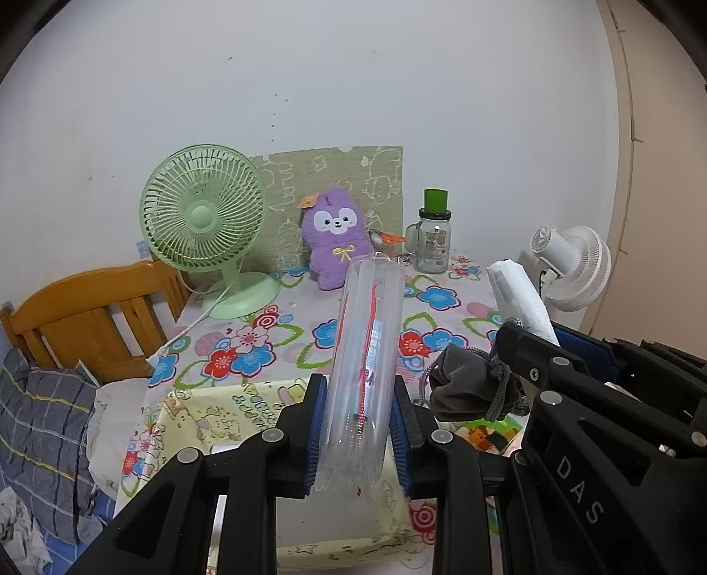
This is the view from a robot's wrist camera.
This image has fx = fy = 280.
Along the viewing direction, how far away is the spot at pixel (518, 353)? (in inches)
About 4.1 in

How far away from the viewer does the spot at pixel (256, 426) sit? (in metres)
About 0.240 m

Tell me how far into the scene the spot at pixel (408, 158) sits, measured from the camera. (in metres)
About 0.630 m

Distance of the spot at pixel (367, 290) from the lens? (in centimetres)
About 11.9 cm

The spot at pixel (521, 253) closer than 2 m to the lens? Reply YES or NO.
YES

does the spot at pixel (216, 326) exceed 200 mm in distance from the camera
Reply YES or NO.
YES

